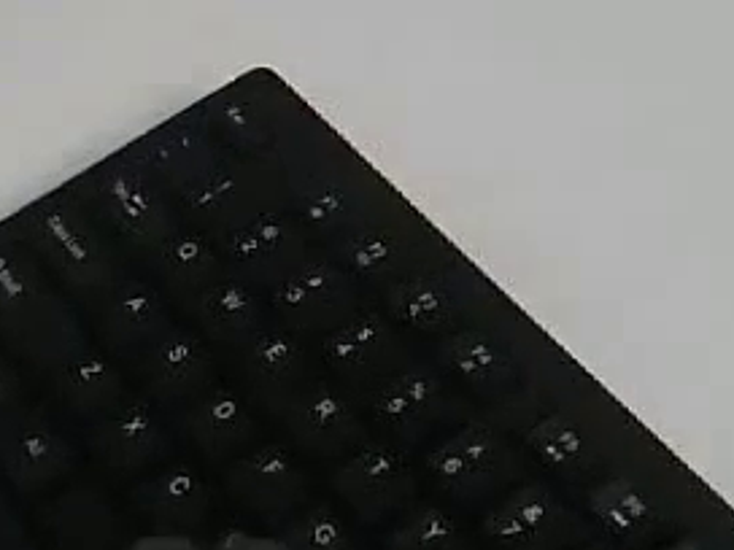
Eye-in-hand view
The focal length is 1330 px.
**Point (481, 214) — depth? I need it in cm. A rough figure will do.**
36 centimeters

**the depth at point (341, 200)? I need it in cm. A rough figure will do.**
34 centimeters

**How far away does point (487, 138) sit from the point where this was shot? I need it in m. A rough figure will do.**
0.38 meters

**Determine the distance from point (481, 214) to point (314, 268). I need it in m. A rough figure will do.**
0.06 meters

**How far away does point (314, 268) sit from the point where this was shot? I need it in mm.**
330 millimeters

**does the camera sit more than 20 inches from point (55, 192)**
No

